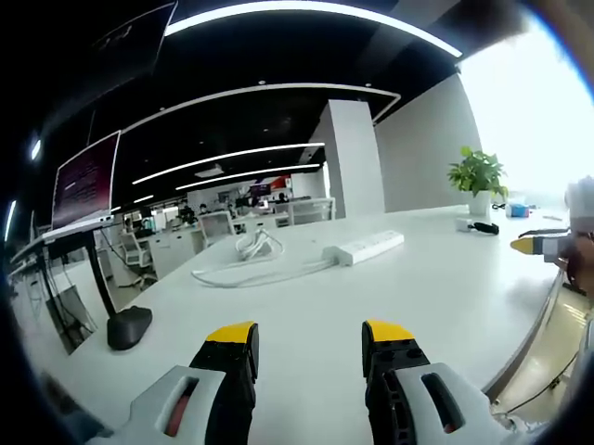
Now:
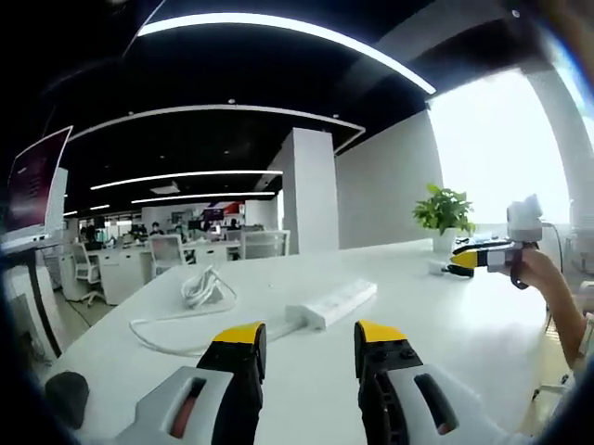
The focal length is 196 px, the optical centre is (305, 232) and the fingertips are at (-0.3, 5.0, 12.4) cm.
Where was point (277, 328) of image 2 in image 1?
[313, 264]
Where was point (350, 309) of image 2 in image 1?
[376, 252]
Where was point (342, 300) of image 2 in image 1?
[369, 244]
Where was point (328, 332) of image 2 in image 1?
[355, 268]
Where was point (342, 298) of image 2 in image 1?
[370, 243]
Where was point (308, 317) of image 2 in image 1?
[339, 256]
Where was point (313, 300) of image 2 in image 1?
[344, 243]
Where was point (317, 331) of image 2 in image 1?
[346, 267]
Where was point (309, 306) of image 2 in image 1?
[340, 246]
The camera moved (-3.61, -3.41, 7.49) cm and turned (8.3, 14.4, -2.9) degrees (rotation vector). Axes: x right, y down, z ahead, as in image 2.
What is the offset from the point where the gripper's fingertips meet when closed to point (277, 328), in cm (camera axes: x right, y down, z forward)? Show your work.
Match in image 1: (313, 264)
Lens distortion: too large to triangulate
Depth ≈ 28.2 cm
Right of the camera ≈ -4.5 cm
Down from the camera ≈ 15.2 cm
Offset = (right, down, depth) − fingertips = (-4.5, 15.2, 28.2) − (-0.3, 5.0, 12.4) = (-4.2, 10.2, 15.8) cm
If I closed now, would that point be between the fingertips? no
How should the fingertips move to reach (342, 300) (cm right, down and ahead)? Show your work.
Match in image 1: (369, 244)
Lens distortion: too large to triangulate
Depth ≈ 33.1 cm
Right of the camera ≈ 6.5 cm
Down from the camera ≈ 12.2 cm
Offset = (right, down, depth) − fingertips = (6.5, 12.2, 33.1) − (-0.3, 5.0, 12.4) = (6.8, 7.2, 20.7) cm
If I closed now, would that point be between the fingertips? no
